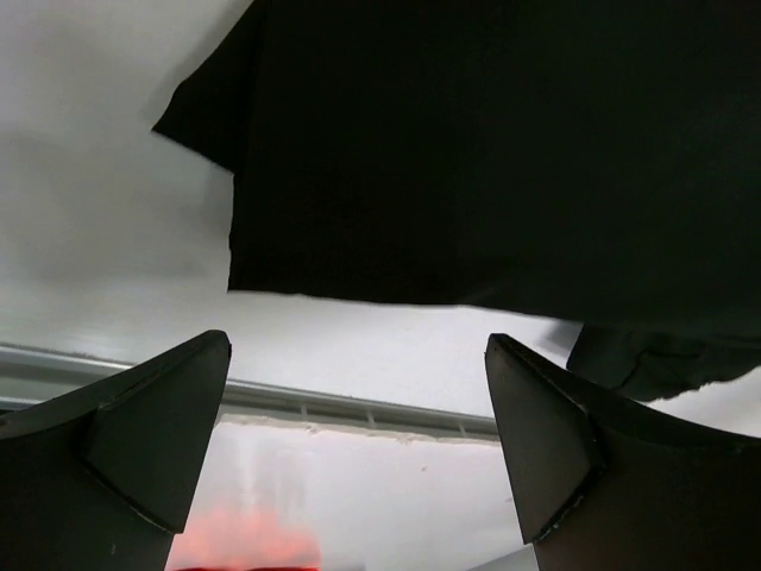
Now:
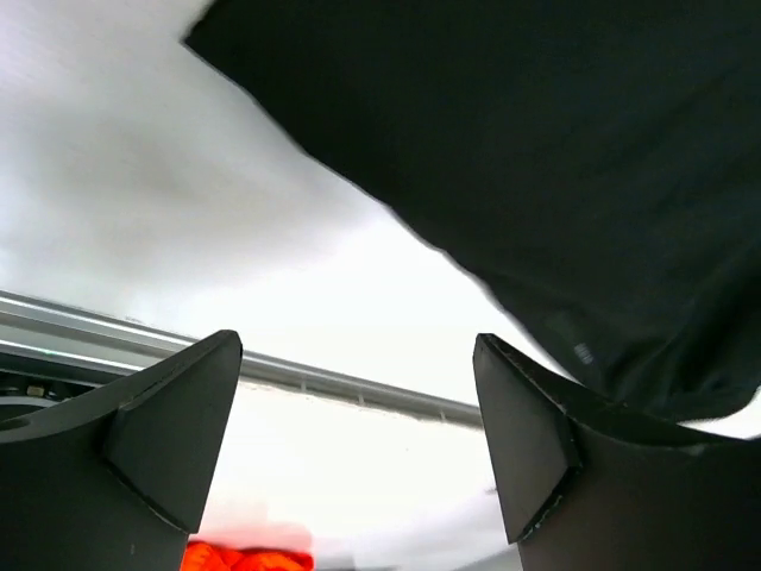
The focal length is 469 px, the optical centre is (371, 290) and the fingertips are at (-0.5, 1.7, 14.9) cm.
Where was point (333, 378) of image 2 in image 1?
[337, 399]
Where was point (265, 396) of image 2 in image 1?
[260, 424]
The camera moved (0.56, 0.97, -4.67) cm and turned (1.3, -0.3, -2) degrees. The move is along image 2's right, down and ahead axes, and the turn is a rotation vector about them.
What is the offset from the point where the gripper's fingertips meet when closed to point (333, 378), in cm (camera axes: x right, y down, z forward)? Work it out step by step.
Match in image 1: (337, 399)
Lens distortion: small
Without the rotation = (337, 399) rotated by (-1.3, 0.3, 2) degrees = (335, 409)
Parallax in y = 409 - 378 = 31 px
Pixels from centre = 409 - 290 = 119 px
Depth = (focal length × move down - pixels from centre × move ahead) / parallax = (469 × 0.97 - 119 × (-4.67)) / 31 = (454.93 - (-555.73)) / 31 = 1010.66 / 31 = 32.6 cm
Right of the camera = (x - centre x) × depth / focal length = (333 - 371) × 32.6 / 469 = -2.6 cm
Down from the camera = (y - centre y) × depth / focal length = (378 - 290) × 32.6 / 469 = 6.1 cm
From the fingertips = (right, down, depth) - fingertips = (-2.6, 6.1, 32.6) - (-0.5, 1.7, 14.9) = (-2.1, 4.4, 17.7) cm
Would the fingertips close on that exact spot? no
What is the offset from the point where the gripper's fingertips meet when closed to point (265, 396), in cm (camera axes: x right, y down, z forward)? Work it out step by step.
Match in image 1: (260, 424)
Lens distortion: small
Without the rotation = (260, 424) rotated by (-1.3, 0.3, 2) degrees = (257, 431)
Parallax in y = 431 - 396 = 35 px
Pixels from centre = 431 - 290 = 141 px
Depth = (focal length × move down - pixels from centre × move ahead) / parallax = (469 × 0.97 - 141 × (-4.67)) / 35 = (454.93 - (-658.47)) / 35 = 1113.4 / 35 = 31.8 cm
Right of the camera = (x - centre x) × depth / focal length = (265 - 371) × 31.8 / 469 = -7.2 cm
Down from the camera = (y - centre y) × depth / focal length = (396 - 290) × 31.8 / 469 = 7.2 cm
From the fingertips = (right, down, depth) - fingertips = (-7.2, 7.2, 31.8) - (-0.5, 1.7, 14.9) = (-6.7, 5.5, 16.9) cm
Would the fingertips close on that exact spot? no
